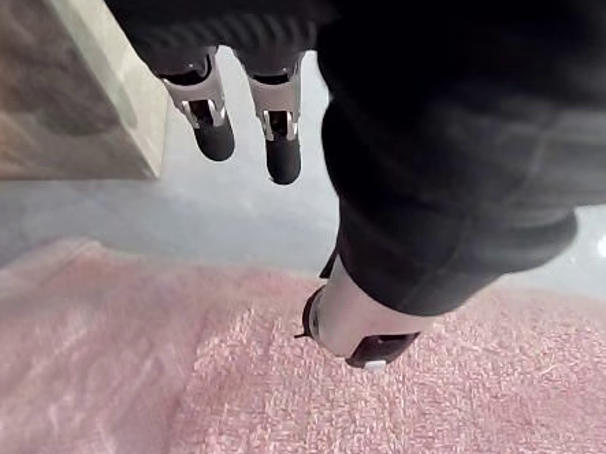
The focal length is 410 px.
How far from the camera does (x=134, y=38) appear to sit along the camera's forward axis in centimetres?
9.3

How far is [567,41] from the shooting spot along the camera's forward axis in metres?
0.040

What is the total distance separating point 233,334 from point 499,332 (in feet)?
0.329

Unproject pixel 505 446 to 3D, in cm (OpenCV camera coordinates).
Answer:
(6.7, 7.3, 13.4)

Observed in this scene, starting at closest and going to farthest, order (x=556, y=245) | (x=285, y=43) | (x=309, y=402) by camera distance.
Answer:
(x=556, y=245) → (x=285, y=43) → (x=309, y=402)

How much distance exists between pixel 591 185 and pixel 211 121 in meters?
0.126

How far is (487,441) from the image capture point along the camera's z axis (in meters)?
0.133

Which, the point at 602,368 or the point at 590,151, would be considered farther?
the point at 602,368

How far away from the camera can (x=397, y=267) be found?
68 millimetres

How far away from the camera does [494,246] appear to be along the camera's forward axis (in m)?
0.061

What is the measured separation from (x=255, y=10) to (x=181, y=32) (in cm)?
2.0

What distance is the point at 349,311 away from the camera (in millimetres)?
85

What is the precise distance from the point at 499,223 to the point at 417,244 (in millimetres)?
12

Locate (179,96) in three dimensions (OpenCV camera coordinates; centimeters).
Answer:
(-3.9, -4.2, 13.8)

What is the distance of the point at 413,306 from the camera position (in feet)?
0.249

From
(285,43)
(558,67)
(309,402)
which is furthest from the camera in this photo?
(309,402)

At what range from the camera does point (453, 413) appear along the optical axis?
0.134 m

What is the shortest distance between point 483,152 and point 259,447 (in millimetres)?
118

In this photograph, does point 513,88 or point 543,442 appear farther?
point 543,442

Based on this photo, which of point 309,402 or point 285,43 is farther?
point 309,402

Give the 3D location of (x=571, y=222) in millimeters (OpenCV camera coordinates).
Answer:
(45, -1, 67)

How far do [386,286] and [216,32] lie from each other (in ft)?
0.201

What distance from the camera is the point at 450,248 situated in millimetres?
61
